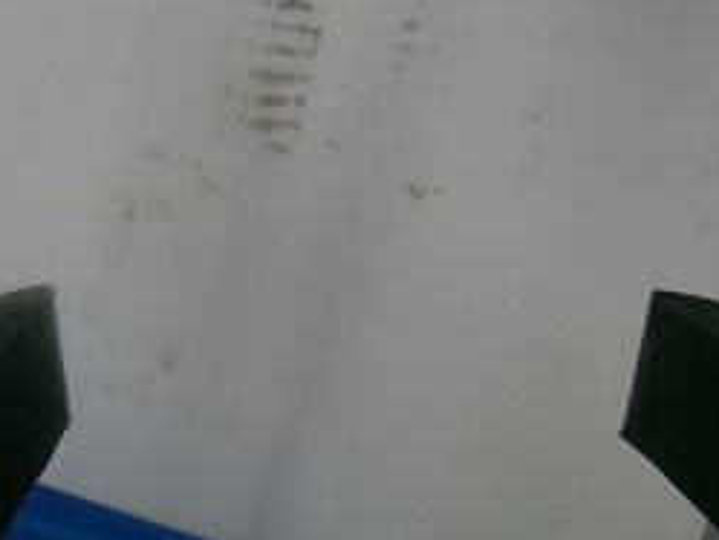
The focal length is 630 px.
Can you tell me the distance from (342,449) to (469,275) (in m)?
0.10

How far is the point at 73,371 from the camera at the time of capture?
298 mm

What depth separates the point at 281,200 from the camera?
29.4 cm

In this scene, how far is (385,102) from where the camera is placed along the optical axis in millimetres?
292

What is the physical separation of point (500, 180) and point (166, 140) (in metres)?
0.16

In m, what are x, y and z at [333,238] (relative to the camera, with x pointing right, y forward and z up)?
(-0.013, 0.294, 0.015)

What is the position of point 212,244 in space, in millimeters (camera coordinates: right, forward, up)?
(-71, 295, 12)

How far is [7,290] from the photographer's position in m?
0.30

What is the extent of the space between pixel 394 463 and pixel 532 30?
20.5 centimetres

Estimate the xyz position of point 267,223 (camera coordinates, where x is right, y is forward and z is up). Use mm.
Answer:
(-44, 294, 22)

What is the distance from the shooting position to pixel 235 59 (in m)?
0.29

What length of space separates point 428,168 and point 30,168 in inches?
7.67

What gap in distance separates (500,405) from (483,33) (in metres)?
0.17

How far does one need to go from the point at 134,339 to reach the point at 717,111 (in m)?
0.28

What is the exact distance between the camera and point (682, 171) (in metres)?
0.29

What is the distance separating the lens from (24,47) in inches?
11.65

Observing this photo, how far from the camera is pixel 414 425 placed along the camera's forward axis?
0.965 ft

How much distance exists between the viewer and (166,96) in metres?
0.29
